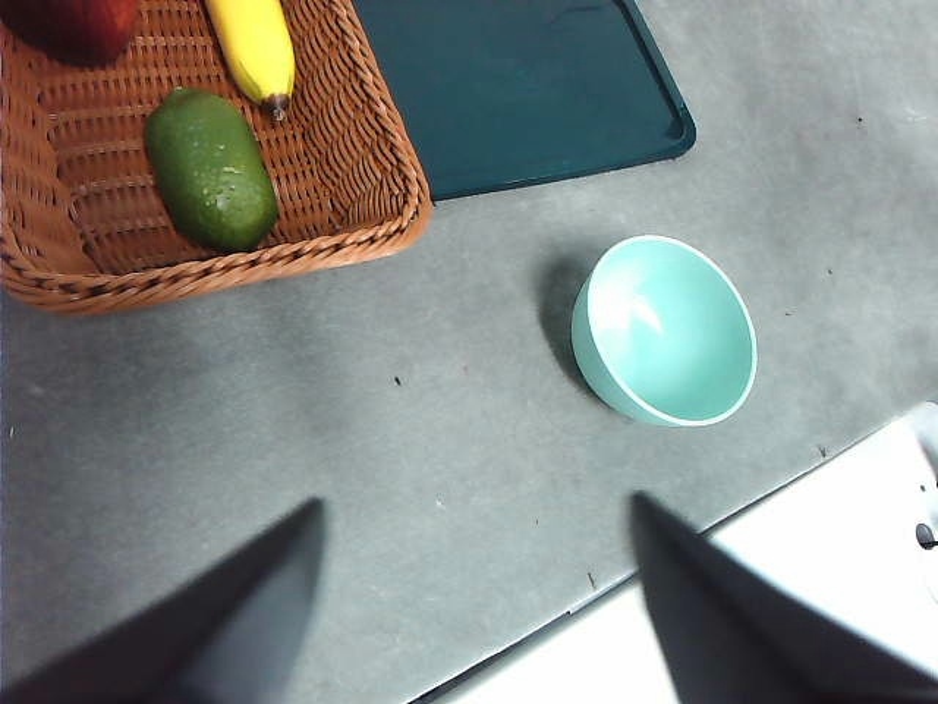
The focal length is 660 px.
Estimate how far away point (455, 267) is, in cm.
41.3
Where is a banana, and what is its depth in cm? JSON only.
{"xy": [251, 43], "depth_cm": 35.3}
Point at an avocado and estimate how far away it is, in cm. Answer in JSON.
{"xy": [210, 170], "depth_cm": 30.4}
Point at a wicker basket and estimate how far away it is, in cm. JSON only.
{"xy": [222, 273], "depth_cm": 29.5}
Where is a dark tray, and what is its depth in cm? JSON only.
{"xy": [513, 88], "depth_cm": 47.7}
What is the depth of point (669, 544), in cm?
9.8
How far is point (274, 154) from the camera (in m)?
0.377
